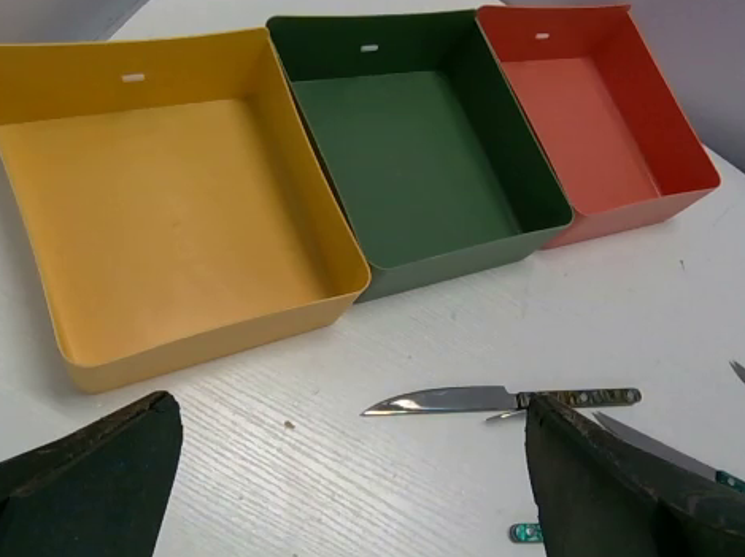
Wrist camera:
the yellow tray near <188, 232> fingertip range: 12.1 in.
forward distance from the fingertips along the gripper's pointing direction to the dark green tray near <439, 172>: 13.8 in.
hand lateral shift for the dark green tray near <439, 172>: Right: 2.3 in.
